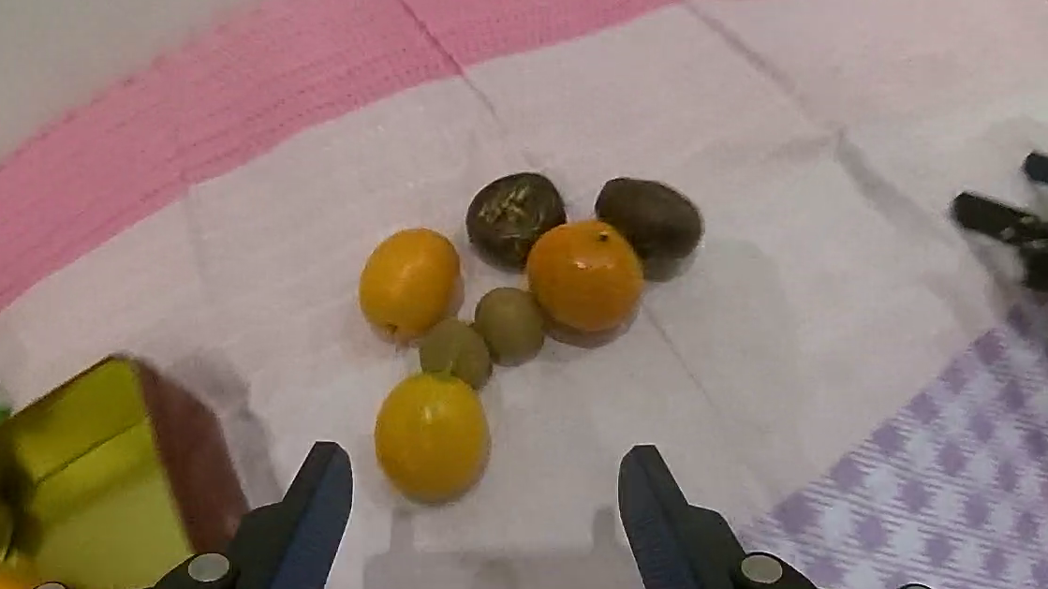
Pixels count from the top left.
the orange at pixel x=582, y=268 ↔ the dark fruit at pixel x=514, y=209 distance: 43 millimetres
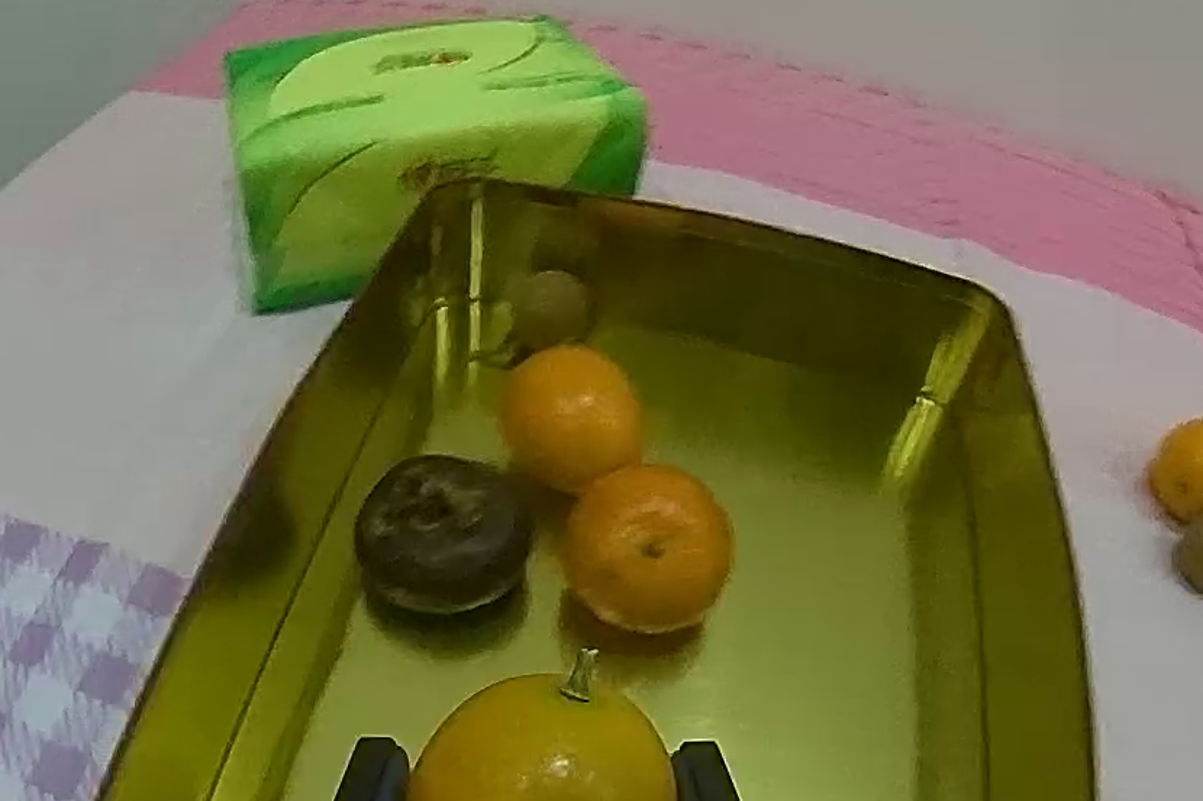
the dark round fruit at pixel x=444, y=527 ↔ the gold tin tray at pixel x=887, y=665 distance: 117 millimetres
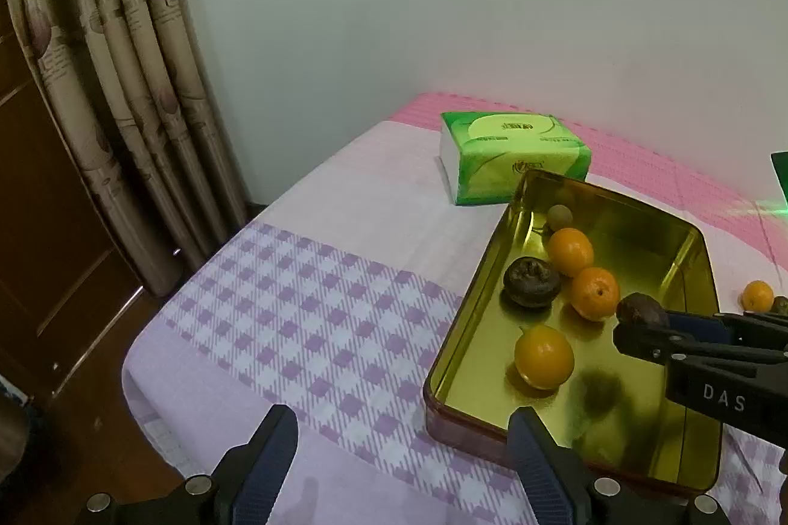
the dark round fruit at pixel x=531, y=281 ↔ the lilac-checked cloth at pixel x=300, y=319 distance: 172 millimetres
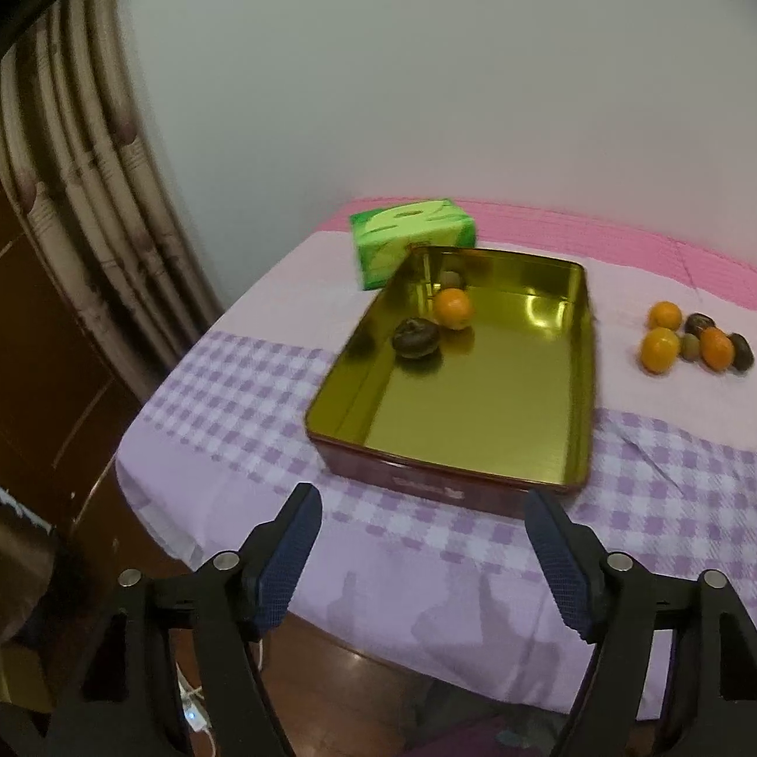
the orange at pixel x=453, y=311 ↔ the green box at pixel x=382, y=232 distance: 129 millimetres
